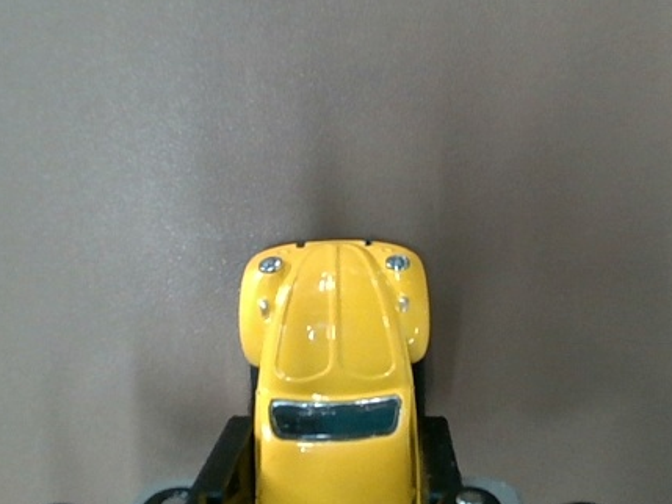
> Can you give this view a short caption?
Yellow toy car on a grey surface
> how far away is the spot at pixel (509, 204) from the camera in this shot
Report lengths in centimetres.
16.7
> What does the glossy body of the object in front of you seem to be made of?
It seems to be made of painted metal or shiny plastic.
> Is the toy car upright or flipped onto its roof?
Upright
> Estimate the real-world distance between the spot at pixel (506, 2) and the yellow beetle car located at (332, 390). Report lengths in centimetres.
11.3
